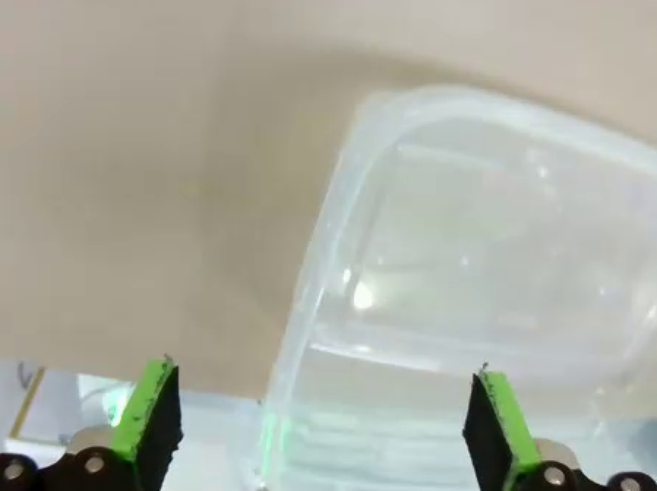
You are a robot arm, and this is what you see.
Camera distance of pixel [545, 124]? Round it. 28 cm
how far is pixel [296, 92] from pixel [397, 256] in real life
Round it. 11 cm
What's farther from the viewpoint: pixel [106, 385] or pixel [174, 174]? pixel [106, 385]
Is distance camera to pixel [558, 85] smaller than 10 cm? no
Please tell me the depth of pixel [305, 66] as seen from the camera. Round it. 25 cm
Find the distance between pixel [397, 256] and the camera. Round it. 31 cm
How far would I have to move to get from pixel [106, 385] to pixel [174, 174] in a straight line? Round it. 30 cm
From the camera's point of view, is pixel [296, 92] more than 48 cm away? no
